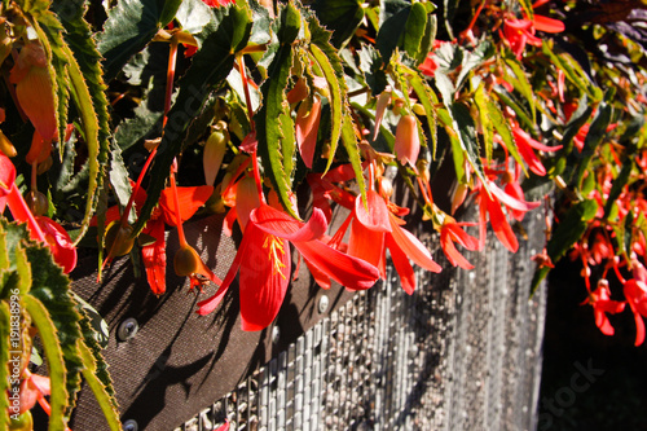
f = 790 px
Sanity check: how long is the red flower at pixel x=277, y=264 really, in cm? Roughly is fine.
7
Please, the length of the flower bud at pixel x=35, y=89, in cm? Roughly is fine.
4
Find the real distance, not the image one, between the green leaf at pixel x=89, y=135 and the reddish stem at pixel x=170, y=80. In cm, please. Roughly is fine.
7
